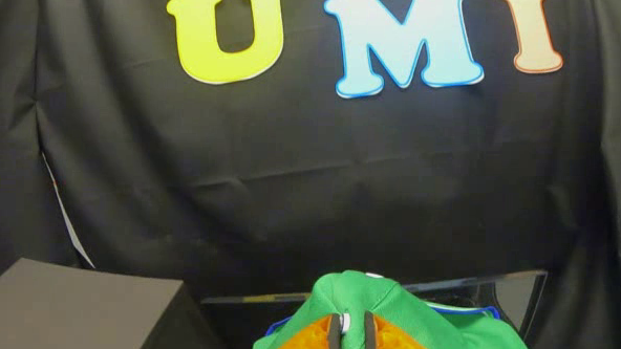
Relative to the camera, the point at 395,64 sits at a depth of 736 millimetres.
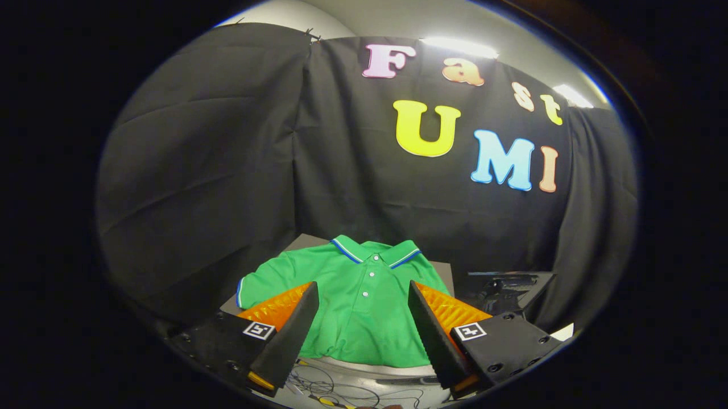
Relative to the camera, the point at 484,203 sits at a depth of 773 millimetres.
